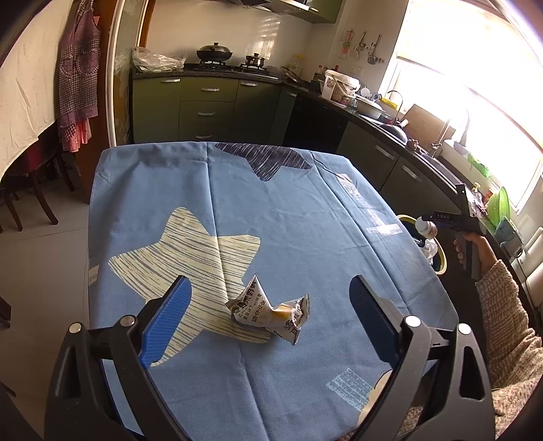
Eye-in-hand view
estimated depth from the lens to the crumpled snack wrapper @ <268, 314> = 18.5 centimetres.
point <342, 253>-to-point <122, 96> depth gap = 61.3 centimetres.
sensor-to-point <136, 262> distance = 22.3 centimetres.
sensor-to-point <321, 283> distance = 27.2 centimetres.
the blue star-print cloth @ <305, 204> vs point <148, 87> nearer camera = The blue star-print cloth @ <305, 204>.
